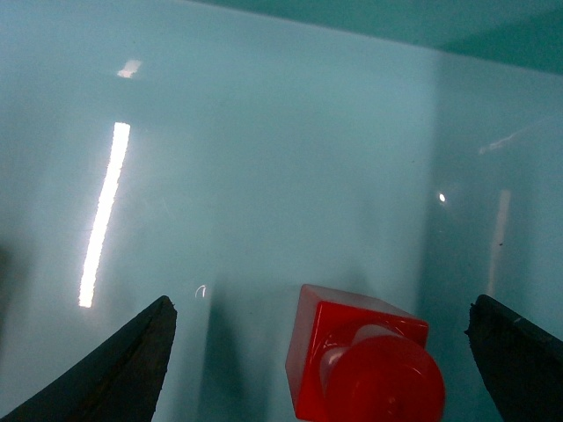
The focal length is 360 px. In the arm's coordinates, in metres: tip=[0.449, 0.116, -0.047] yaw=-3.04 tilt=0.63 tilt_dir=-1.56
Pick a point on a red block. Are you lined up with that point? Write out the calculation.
Red block: at (365, 370)
Going straight down, the gripper lands at: (317, 299)
Error right in the picture: about 0.005 m
Error up in the picture: about -0.011 m
Picture right, in the arm's axes = (cos(yaw), sin(yaw)) = (cos(-3.04), sin(-3.04)) = (-0.995, -0.101)
Picture up, in the arm's axes = (-sin(yaw), cos(yaw)) = (0.101, -0.995)
Move = error right * picture right + error up * picture up = 0.005 * (-0.995, -0.101) + (-0.011) * (0.101, -0.995) = (-0.006, 0.010) m
Target = tip + move = (0.449, 0.116) + (-0.006, 0.010) = (0.443, 0.126) m
Distance to move = sqrt((-0.006)^2 + 0.010^2) = 0.012 m
Lined up (within 0.02 m)? 0.012 < 0.02, so yes
